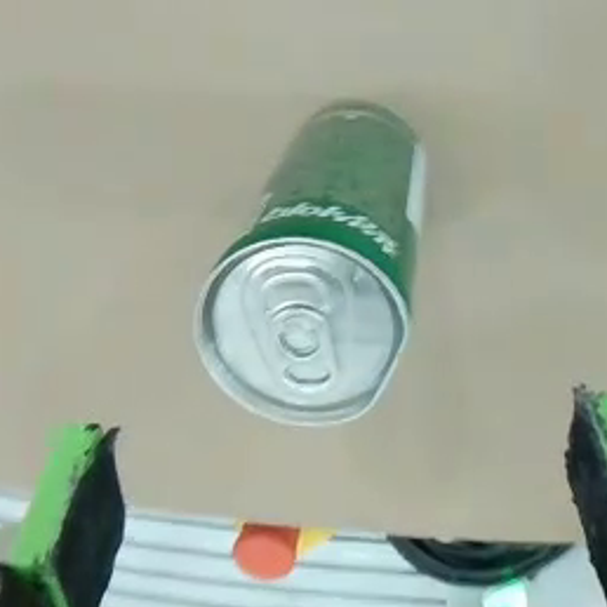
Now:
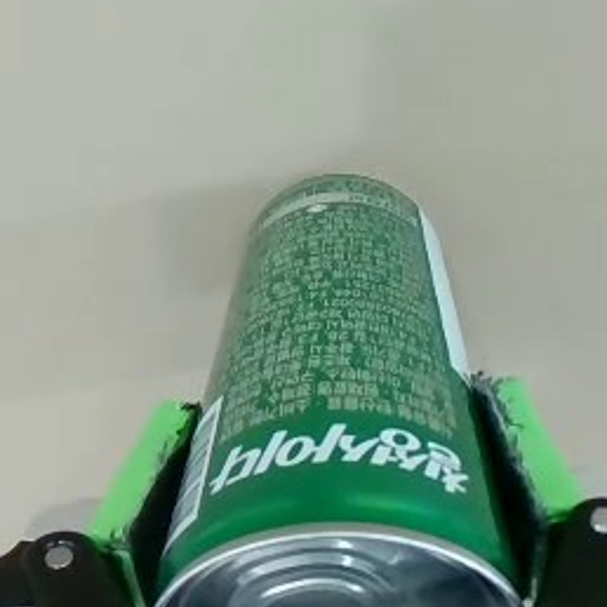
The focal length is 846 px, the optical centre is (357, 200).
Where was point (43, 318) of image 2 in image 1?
[141, 157]
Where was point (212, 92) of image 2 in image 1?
[302, 28]
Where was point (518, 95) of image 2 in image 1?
[506, 79]
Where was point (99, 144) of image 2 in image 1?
[217, 44]
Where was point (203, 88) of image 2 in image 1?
[297, 23]
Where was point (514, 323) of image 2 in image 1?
[469, 241]
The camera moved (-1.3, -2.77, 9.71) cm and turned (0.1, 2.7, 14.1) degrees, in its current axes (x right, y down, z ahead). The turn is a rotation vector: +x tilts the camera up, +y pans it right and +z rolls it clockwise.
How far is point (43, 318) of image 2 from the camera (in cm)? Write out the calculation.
Match in image 1: (141, 157)
Lens distortion: too large to triangulate
Depth ≈ 23.4 cm
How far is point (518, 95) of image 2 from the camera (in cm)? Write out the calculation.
Match in image 1: (506, 79)
Lens distortion: small
Without the rotation = (506, 79) rotated by (-0.1, -2.7, -14.1) degrees = (432, 54)
Shift in x = 432 - 518 = -86 px
Pixels from centre = 432 - 357 = 75 px
Depth = (focal length * move right - pixels from centre * move ahead) / shift = (846 * (-1.3) - 75 * 9.71) / (-86) = (-1099.8 - 728.25) / (-86) = -1828.05 / (-86) = 21.3 cm
